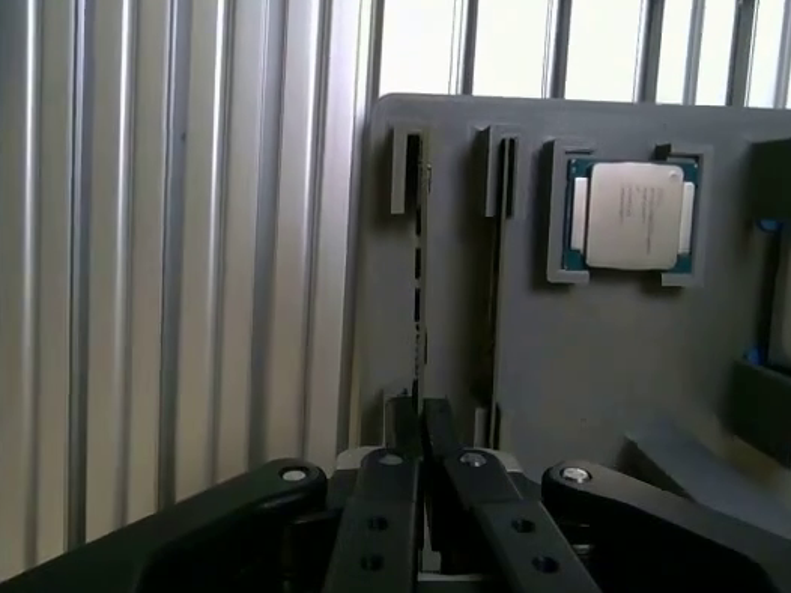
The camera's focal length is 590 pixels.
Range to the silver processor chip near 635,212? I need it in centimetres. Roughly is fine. The silver processor chip near 635,212 sits about 23 centimetres away.
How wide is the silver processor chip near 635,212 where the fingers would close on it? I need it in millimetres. About 38 millimetres.
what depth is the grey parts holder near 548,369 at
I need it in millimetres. Depth: 253 millimetres.
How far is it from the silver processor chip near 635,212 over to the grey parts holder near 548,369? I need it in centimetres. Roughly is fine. That's roughly 7 centimetres.
